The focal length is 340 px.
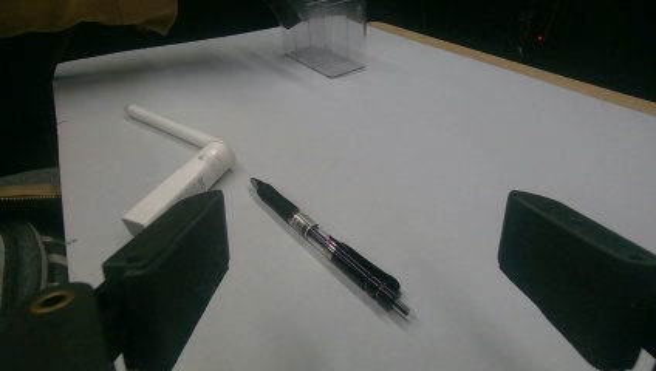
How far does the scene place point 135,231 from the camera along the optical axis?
0.671 ft

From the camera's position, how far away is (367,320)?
0.558 feet

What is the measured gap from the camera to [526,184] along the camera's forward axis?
0.844 feet

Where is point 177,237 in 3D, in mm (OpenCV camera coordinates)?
(-30, 11, 68)

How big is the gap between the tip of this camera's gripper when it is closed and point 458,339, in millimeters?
101

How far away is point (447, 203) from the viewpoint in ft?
0.789

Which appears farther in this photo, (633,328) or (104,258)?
(104,258)

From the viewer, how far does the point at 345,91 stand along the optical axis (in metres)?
0.396

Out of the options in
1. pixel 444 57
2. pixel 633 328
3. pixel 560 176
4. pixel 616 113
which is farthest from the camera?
pixel 444 57

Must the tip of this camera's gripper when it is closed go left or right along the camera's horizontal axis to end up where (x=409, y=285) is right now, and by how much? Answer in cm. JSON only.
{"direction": "right", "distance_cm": 3.6}

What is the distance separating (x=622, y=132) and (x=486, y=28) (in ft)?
4.640

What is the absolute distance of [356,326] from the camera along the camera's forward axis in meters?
0.168

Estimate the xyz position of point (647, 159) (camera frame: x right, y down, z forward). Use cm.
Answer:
(27.0, -2.1, 28.2)

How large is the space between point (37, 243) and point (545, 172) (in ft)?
1.345

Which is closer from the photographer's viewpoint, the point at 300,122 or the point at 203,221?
the point at 203,221

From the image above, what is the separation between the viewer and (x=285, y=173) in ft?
0.882

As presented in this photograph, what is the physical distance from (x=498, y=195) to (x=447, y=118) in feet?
0.404

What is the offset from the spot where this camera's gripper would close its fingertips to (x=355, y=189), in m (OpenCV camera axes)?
(0.012, -0.003, 0.141)

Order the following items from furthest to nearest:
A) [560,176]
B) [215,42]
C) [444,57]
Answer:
[215,42] > [444,57] > [560,176]

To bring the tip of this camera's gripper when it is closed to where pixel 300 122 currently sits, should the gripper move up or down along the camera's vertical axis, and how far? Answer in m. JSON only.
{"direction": "up", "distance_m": 0.069}

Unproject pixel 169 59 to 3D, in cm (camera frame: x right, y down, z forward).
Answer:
(-23.1, -18.4, 48.8)

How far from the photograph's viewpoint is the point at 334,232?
0.218 metres

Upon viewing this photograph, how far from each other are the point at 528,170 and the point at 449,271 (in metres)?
0.136

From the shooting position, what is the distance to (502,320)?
169 mm

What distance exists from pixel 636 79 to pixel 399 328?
1838 millimetres

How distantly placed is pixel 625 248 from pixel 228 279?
0.574 feet
